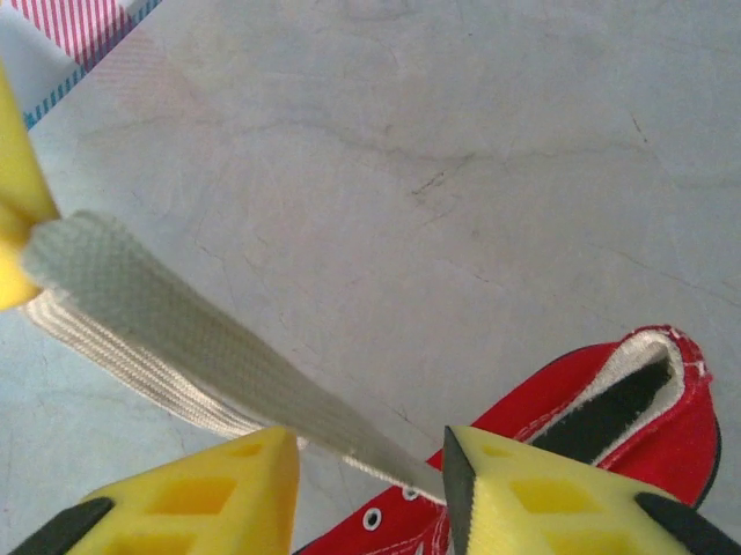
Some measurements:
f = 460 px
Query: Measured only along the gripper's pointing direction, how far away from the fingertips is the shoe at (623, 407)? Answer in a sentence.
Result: Depth-wise, along the approach, the shoe at (623, 407) lies in front of the fingers by 38mm.
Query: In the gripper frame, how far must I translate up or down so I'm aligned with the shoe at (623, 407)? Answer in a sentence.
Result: For the arm to point straight at the shoe at (623, 407), its up/down shift in the gripper frame is 23mm down.
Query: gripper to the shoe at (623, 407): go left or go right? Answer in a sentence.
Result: Measured against the claw, the shoe at (623, 407) lies right.
